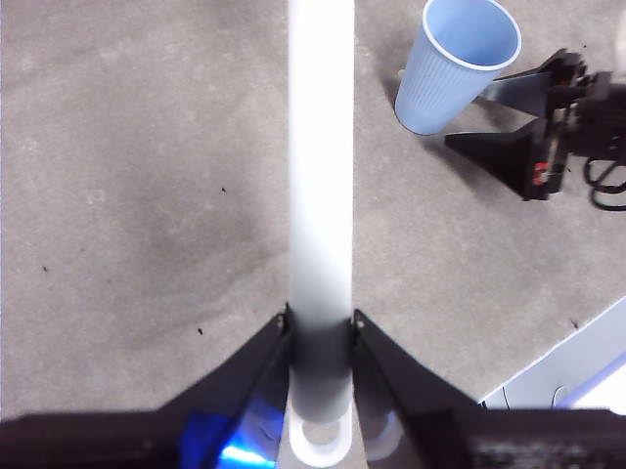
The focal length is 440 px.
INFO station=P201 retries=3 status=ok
### How far is the cup at (454, 68) from me, looking through this camera?
That's 34.7 cm.

### Could you tell me how far apart the cup at (454, 68) and the point at (424, 304) really are?
~19.1 cm

### please estimate depth for the point at (424, 304)
That's 37.4 cm.

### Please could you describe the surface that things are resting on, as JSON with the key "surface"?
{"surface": "flat grey surface with a few small dark specks"}

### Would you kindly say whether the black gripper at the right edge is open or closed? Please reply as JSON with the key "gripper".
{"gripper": "open"}

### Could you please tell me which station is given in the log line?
The station given in the log line is P201.

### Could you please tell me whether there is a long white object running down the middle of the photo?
Yes, there is.

